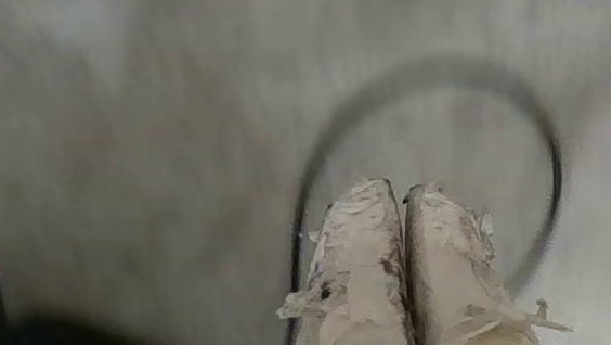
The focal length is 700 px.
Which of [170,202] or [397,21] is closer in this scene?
[397,21]

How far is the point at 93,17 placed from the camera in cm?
47.7

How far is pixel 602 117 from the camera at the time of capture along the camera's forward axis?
1.537 ft

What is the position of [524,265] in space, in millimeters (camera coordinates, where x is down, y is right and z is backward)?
(68, 162, -500)

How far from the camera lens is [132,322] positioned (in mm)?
540

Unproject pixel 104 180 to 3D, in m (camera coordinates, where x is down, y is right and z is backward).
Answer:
(0.007, -0.144, -0.509)

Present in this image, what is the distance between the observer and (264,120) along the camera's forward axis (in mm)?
488

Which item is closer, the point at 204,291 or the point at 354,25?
the point at 354,25

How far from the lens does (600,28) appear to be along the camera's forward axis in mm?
453

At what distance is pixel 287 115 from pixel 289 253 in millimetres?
103

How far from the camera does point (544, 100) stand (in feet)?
1.53

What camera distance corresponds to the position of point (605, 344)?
0.52m

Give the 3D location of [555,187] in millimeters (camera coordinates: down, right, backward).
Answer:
(10, 176, -484)

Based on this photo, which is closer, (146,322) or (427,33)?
(427,33)

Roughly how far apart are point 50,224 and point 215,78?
16.8cm

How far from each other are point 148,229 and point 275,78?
14.7 centimetres

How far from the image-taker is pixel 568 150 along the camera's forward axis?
47.6 centimetres

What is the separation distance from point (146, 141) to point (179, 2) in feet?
0.32

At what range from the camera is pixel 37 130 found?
1.649 feet

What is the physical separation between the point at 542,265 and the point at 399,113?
0.510 feet

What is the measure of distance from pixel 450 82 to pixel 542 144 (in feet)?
0.26
